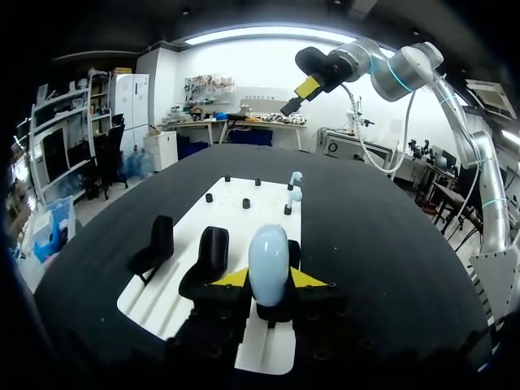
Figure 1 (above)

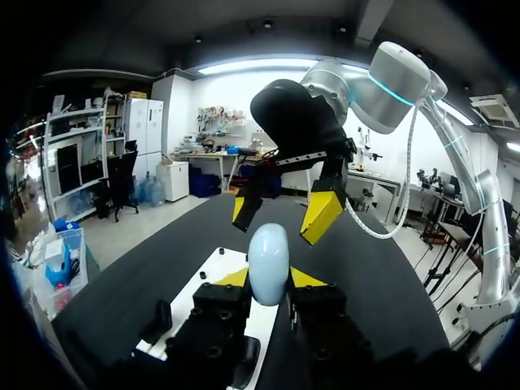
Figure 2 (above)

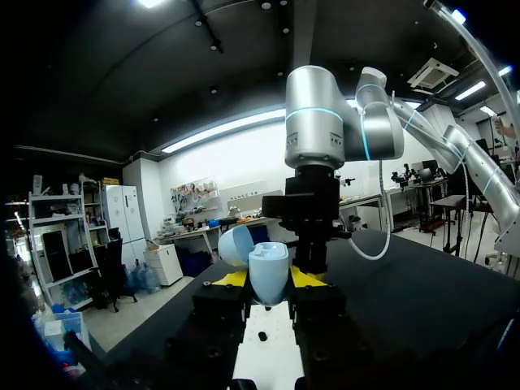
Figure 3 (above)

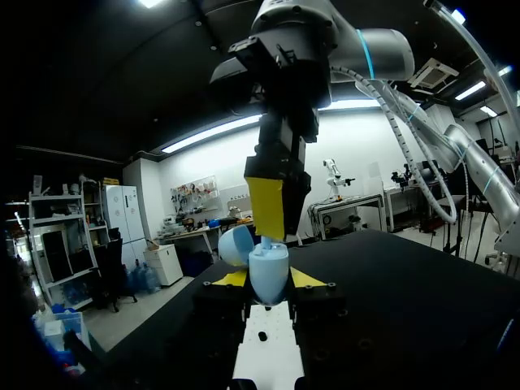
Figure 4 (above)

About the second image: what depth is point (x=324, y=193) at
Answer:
12.5 cm
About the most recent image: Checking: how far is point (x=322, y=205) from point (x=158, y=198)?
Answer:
341.2 cm
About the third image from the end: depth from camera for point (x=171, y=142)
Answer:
295.5 cm
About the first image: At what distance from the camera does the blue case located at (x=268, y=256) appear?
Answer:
8.4 cm
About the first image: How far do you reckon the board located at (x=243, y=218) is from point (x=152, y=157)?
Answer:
278.1 cm
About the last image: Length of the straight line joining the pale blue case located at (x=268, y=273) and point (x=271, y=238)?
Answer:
2.2 cm
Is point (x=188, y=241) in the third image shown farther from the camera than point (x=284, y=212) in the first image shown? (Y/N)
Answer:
Y
